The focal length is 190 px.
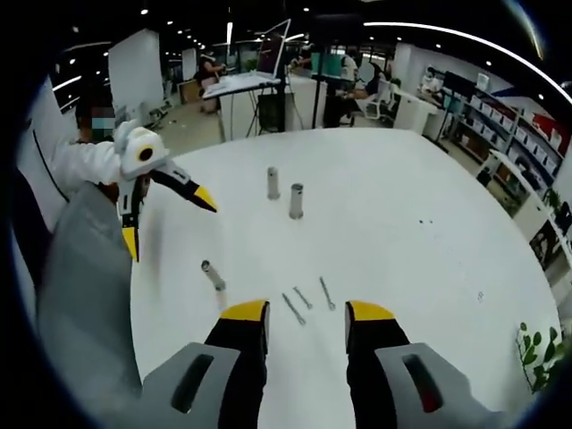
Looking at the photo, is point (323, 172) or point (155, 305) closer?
point (155, 305)

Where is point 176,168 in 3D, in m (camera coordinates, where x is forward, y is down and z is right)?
(0.261, -0.084, -0.201)

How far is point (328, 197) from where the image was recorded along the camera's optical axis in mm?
382

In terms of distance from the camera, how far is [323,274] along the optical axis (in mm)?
268

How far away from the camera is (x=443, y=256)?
0.291 meters

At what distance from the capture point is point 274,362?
18.1 cm

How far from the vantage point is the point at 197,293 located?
232 millimetres

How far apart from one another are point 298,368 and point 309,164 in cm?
42.9

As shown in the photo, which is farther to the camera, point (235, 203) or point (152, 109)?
point (152, 109)

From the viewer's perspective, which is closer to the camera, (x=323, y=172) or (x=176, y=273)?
(x=176, y=273)

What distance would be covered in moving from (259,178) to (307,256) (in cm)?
22.3

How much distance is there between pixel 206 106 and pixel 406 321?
4.071m

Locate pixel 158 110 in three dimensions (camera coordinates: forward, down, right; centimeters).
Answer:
(295.9, -251.8, -321.7)

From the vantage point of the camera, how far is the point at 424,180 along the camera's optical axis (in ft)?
1.548

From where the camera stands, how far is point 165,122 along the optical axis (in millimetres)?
3022

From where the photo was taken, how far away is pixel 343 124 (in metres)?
2.191

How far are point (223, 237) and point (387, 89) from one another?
136.13 inches

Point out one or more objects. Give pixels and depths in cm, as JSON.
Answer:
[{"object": "cotter pins", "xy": [305, 300], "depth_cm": 23.9}]
